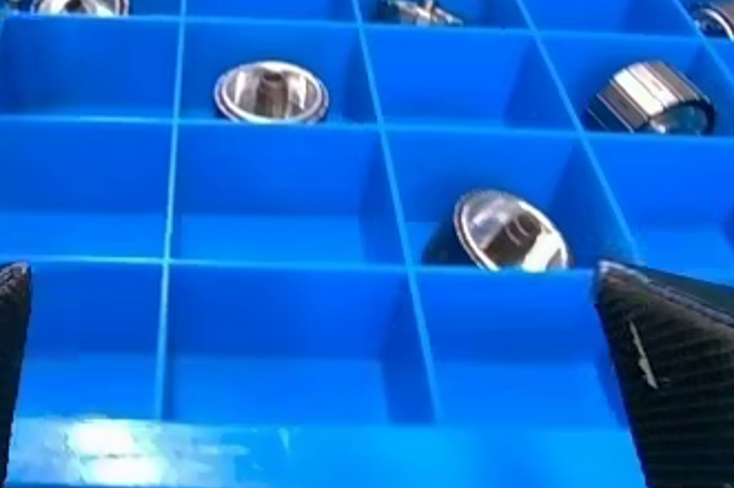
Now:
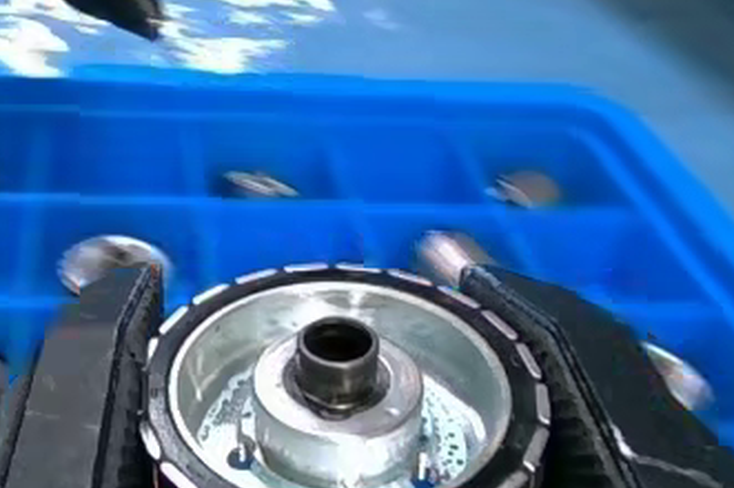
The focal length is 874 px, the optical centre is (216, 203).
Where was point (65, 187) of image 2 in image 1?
[211, 15]
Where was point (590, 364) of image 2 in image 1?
on the gripper
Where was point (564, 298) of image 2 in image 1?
on the gripper
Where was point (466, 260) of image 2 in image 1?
[671, 96]
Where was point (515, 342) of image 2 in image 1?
on the gripper
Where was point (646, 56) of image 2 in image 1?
out of view
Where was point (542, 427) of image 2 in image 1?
on the gripper
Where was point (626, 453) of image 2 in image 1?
on the gripper
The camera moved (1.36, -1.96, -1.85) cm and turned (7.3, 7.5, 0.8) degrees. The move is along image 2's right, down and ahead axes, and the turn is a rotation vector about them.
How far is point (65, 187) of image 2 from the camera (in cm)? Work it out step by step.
Match in image 1: (211, 15)
Lens distortion: small
Corrected for the turn = (211, 15) rotated by (-7.3, -7.5, -0.8) degrees = (95, 129)
Disparity in y = 129 - 187 = -58 px
Pixels from centre = 129 - 203 = -74 px
Depth = (focal length * move down - pixels from centre * move ahead) / disparity = (874 * (-1.96) - (-74) * (-1.85)) / (-58) = (-1713.04 - 136.9) / (-58) = -1849.94 / (-58) = 31.9 cm
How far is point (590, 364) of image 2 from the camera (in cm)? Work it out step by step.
Match in image 1: it moves with the camera, so can't triangulate
Estimated depth ~ 7.6 cm
